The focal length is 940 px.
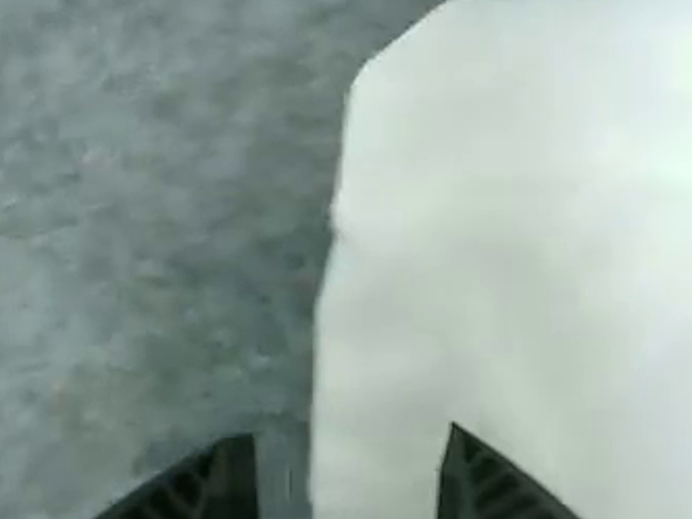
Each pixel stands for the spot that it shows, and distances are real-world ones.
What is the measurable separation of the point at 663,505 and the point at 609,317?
1.03 inches

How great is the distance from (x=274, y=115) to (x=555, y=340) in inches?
2.39

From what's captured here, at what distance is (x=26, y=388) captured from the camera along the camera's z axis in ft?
0.493

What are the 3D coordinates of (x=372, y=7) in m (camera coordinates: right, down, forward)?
(0.004, -0.043, 0.162)

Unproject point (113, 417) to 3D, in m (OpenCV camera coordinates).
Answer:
(-0.037, 0.025, 0.149)

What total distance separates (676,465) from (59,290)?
0.098 meters

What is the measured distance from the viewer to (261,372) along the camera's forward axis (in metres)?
0.150

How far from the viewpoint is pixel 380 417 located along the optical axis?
0.133 m

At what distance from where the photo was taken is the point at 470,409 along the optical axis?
13.2 centimetres

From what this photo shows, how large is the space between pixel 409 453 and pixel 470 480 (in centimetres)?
1.7

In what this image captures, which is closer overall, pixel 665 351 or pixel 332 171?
pixel 665 351

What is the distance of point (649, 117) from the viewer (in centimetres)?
13.5

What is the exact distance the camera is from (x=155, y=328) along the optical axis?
0.498ft

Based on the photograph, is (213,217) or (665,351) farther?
(213,217)

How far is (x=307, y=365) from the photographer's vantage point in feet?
0.492

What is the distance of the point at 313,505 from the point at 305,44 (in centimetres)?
7.6

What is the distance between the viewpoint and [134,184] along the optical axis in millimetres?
157

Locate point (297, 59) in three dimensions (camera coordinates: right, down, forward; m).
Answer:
(-0.008, -0.034, 0.161)

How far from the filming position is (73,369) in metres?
0.151

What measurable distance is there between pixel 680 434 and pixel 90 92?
0.353 feet
